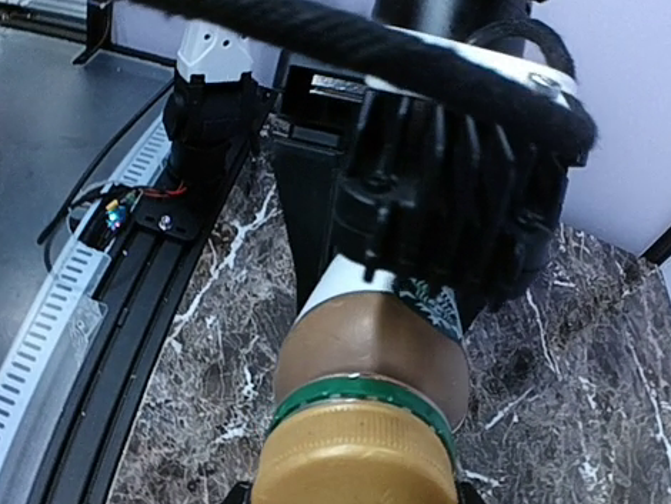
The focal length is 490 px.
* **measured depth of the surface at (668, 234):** 73.5 cm
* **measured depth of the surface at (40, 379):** 35.1 cm
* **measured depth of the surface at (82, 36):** 63.9 cm
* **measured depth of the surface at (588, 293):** 62.5 cm
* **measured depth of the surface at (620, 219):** 73.9 cm
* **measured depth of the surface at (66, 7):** 67.9 cm
